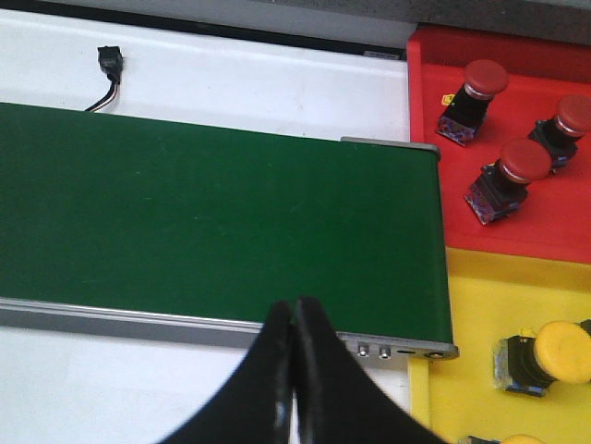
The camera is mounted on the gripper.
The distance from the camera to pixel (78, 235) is 30.1 centimeters.
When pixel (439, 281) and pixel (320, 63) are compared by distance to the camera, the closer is pixel (439, 281).
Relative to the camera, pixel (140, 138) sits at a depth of 34.1 centimeters.
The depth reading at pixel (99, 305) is 28.0 centimeters.
